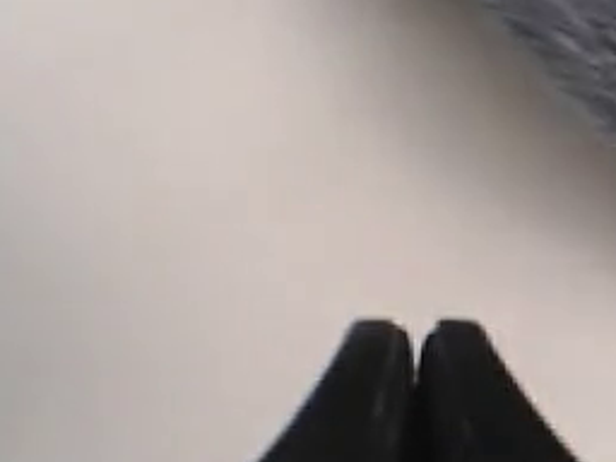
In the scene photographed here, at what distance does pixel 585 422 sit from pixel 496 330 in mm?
23

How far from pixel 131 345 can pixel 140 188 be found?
0.098 feet

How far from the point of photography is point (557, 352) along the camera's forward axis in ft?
0.713

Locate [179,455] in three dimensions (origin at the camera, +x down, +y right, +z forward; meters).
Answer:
(0.042, -0.024, 0.230)

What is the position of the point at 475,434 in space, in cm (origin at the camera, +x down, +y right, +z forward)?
(1.6, 1.3, 9.2)

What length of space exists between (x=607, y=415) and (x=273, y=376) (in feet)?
0.204

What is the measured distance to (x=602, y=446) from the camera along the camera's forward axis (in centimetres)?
21.6

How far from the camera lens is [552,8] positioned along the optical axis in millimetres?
174

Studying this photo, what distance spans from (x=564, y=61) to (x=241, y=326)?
0.087 m

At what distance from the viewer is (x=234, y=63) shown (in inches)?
9.05

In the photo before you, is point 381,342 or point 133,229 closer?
point 381,342

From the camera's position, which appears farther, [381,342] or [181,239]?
[181,239]

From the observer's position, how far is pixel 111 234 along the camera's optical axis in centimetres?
23.3

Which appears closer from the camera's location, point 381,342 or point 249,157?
point 381,342

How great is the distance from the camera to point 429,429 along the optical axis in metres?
0.098

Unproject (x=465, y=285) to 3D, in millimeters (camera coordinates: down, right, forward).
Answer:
(10, 29, 221)

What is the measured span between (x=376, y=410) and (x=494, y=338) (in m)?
0.127

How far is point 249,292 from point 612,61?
9.0 cm

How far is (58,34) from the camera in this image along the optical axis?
9.32 inches

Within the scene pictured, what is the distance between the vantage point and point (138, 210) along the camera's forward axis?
0.233 m

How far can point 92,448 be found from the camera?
233 mm
